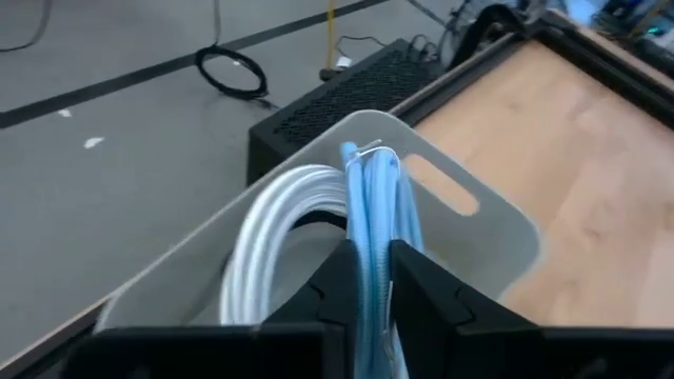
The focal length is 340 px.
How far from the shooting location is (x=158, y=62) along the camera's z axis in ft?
4.411

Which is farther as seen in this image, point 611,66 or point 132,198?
point 132,198

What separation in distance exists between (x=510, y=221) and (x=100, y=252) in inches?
41.72

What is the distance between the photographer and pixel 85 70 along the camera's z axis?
124.3 cm

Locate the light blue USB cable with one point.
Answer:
[371, 220]

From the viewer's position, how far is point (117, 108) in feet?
3.864

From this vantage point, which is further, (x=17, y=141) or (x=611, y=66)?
(x=17, y=141)

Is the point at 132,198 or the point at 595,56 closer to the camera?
the point at 595,56

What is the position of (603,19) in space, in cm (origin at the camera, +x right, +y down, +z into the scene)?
(41.4, -27.3, 52.9)

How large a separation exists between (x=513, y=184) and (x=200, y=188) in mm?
1001

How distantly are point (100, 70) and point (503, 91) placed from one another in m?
1.431

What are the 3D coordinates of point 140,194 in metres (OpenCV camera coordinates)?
(-0.616, 0.002, 1.048)

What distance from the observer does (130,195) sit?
3.404 feet

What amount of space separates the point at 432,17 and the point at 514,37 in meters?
1.888

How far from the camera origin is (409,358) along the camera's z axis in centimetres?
8.5

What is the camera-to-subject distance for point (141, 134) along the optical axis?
1154 millimetres

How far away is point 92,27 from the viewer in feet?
4.445

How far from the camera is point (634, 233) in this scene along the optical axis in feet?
1.057
